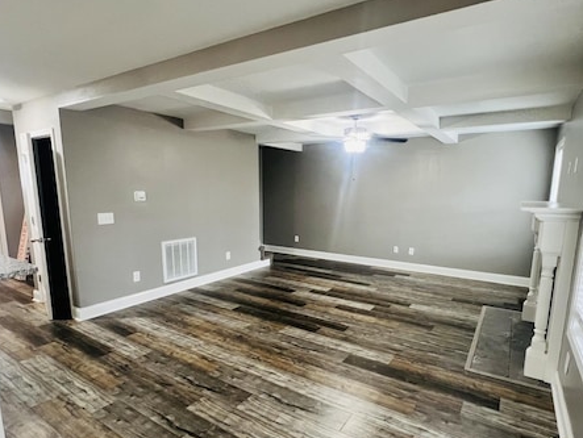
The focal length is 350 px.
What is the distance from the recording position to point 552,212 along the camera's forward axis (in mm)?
2484

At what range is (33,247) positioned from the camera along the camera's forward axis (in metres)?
4.17

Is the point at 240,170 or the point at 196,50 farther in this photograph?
the point at 240,170

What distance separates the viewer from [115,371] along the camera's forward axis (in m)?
2.82

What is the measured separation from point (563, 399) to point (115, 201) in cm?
457

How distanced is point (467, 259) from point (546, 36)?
427cm

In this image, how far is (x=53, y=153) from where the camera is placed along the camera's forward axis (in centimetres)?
386

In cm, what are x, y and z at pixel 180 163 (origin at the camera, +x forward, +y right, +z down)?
(492, -151, -74)

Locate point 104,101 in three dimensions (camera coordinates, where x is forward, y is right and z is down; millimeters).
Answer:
(3451, -1754, -1088)

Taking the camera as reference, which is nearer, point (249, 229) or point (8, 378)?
point (8, 378)

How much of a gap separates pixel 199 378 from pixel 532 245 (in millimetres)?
5162

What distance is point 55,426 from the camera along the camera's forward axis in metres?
2.18

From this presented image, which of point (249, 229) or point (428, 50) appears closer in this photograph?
point (428, 50)

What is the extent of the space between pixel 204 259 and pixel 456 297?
12.2 ft

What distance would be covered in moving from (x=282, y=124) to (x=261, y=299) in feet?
7.48

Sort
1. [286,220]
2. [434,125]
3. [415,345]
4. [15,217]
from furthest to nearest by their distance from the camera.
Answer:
1. [286,220]
2. [15,217]
3. [434,125]
4. [415,345]

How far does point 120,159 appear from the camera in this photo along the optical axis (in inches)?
166

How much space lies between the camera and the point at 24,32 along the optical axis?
89.1 inches

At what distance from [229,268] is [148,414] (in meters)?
3.54

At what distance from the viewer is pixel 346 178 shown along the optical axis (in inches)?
269

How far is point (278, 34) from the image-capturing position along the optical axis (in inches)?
82.0

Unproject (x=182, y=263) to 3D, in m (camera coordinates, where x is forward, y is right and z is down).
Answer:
(5.02, -1.55, 0.66)

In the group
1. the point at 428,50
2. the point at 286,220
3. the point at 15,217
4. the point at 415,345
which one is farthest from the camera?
the point at 286,220
